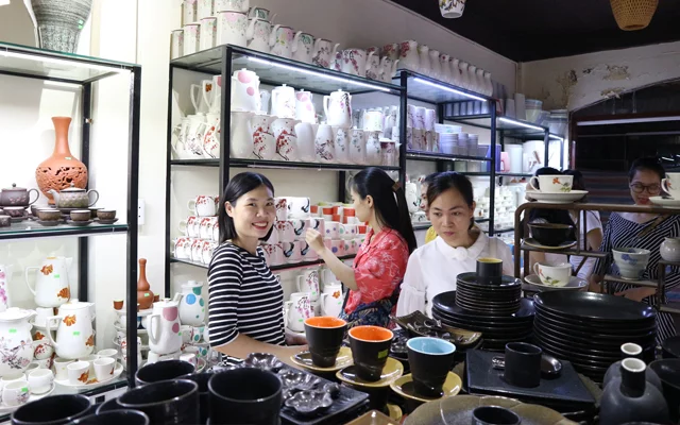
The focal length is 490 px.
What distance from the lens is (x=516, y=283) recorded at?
1239 millimetres

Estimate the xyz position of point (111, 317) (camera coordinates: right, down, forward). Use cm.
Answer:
(-99, 45, 213)

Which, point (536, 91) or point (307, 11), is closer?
point (307, 11)

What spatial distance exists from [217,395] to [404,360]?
54 centimetres

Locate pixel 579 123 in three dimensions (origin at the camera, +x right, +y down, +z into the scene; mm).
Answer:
(2655, -983, 5461)

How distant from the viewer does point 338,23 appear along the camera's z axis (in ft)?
10.3

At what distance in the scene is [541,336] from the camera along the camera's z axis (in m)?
1.15

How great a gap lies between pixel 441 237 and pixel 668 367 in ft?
3.54

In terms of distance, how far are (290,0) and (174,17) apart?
78cm

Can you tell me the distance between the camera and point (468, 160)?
3986mm

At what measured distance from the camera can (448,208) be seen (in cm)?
187

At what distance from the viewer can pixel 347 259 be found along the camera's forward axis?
2.88m

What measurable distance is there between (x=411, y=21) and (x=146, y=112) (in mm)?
2330

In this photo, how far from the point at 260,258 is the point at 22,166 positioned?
3.26ft

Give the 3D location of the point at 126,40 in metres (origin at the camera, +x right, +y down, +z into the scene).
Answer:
(-0.93, -0.75, 2.16)

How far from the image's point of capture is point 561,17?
4.54 meters

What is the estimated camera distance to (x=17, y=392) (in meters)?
1.55

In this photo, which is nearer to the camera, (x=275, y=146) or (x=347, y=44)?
(x=275, y=146)

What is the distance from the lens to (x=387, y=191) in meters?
2.28

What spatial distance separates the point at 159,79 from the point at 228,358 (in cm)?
142

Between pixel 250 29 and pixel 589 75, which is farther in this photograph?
pixel 589 75

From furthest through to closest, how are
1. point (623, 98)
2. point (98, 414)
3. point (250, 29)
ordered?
point (623, 98) > point (250, 29) > point (98, 414)

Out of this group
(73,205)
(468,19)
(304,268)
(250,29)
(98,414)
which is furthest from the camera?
(468,19)
